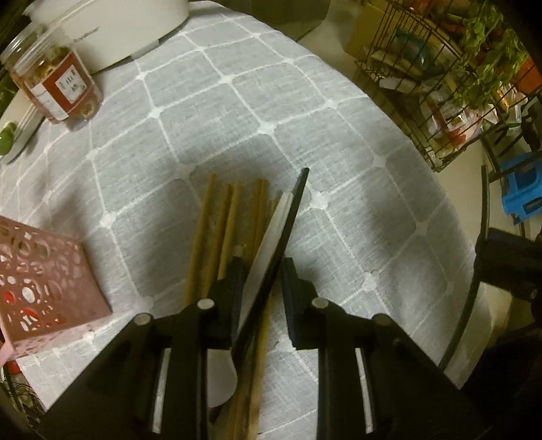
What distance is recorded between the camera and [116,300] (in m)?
0.113

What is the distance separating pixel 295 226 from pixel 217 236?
0.167 ft

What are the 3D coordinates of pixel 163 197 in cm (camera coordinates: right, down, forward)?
(-7.0, -1.1, 13.5)

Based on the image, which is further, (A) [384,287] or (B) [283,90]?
(B) [283,90]

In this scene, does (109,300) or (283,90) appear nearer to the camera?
(109,300)

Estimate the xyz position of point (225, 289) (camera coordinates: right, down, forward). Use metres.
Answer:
(-0.017, 0.035, 0.090)

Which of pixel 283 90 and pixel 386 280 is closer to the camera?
pixel 386 280

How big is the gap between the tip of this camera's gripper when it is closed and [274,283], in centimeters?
1.4

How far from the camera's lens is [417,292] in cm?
12.7

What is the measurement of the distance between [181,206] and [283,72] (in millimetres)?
159

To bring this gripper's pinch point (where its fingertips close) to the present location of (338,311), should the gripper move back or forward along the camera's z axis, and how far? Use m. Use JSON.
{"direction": "back", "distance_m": 0.059}

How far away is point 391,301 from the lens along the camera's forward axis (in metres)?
0.125

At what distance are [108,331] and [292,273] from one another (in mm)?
144

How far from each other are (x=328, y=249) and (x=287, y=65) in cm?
18.2

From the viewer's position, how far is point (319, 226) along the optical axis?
137 millimetres

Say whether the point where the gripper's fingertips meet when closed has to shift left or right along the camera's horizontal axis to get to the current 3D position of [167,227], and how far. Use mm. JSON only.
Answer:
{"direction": "left", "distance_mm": 63}

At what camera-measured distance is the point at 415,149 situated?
0.536 feet

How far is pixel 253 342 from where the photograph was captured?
0.114 m

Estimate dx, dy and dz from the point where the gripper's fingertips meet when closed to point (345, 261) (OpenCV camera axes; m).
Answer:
(0.058, -0.002, 0.002)

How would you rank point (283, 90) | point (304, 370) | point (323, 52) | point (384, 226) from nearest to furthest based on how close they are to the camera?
point (304, 370), point (384, 226), point (283, 90), point (323, 52)

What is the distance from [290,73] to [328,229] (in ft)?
0.503

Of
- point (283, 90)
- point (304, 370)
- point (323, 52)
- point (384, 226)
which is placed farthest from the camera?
point (323, 52)

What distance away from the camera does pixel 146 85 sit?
0.523ft

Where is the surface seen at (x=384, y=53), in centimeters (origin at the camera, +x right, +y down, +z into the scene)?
(25.2, -32.6, 27.4)

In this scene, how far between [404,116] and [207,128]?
38.8 cm

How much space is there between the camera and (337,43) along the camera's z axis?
70.4 cm

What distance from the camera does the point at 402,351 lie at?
4.7cm
